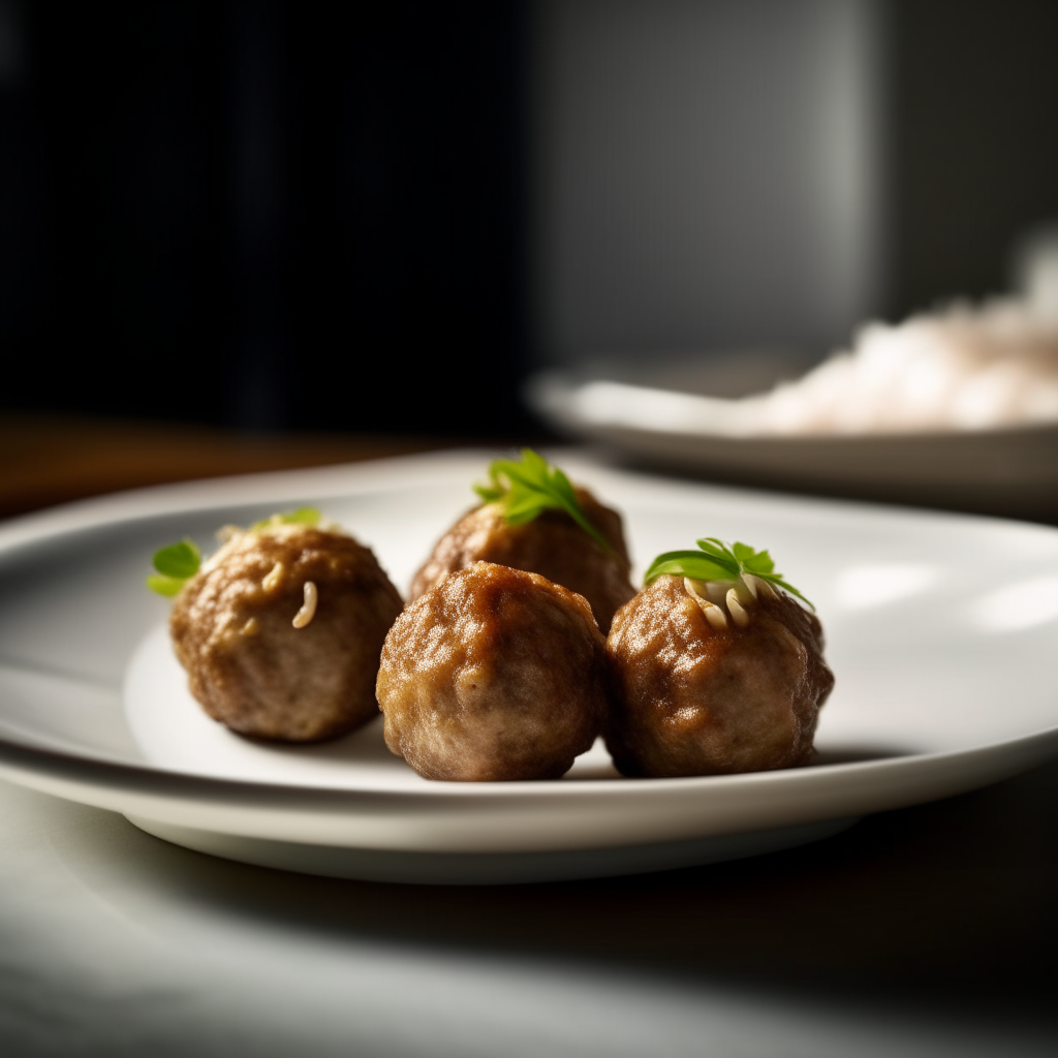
check: width of the browned meatball at column 494, row 678 < 8 cm? Answer in JSON. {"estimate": true}
distance camera the microgreen sprout at column 719, row 564
Report lengths in cm. Answer in JSON. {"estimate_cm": 40.6}
Can you estimate how long the microgreen sprout at column 719, row 564 is? Report lengths in cm. Answer in JSON. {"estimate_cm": 3.0}
